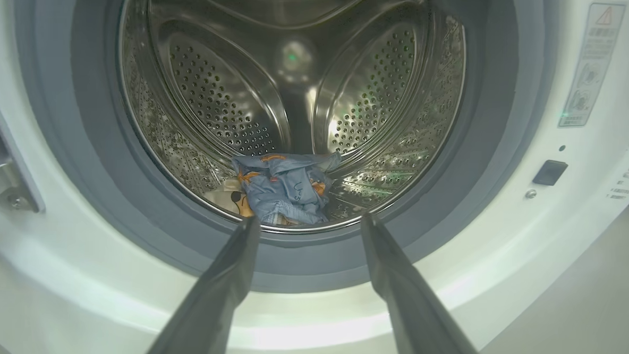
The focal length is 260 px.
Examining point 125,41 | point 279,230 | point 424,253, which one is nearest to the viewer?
point 125,41

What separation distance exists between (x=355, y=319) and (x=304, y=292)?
0.081 metres

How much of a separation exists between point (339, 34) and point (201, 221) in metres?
0.374

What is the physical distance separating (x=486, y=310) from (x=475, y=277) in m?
0.061

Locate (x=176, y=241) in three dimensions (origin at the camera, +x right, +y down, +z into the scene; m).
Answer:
(-0.115, 0.054, 0.214)

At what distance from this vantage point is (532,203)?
22.3 cm

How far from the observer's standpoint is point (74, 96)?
14.7 centimetres

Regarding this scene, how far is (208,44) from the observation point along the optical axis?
458 mm

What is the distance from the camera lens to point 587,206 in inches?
8.13

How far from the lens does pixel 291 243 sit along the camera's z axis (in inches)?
11.36

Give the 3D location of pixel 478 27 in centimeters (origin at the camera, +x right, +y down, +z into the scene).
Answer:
(11.2, -10.2, 17.8)

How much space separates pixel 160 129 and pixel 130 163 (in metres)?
0.249

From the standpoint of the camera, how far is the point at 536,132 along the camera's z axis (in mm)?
188

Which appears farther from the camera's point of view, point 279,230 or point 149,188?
point 279,230

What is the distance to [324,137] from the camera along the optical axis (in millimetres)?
530

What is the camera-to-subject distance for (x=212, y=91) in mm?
504

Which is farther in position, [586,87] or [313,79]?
[313,79]

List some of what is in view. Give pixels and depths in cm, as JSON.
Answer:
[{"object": "steel drum", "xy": [211, 100], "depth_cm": 51.3}]
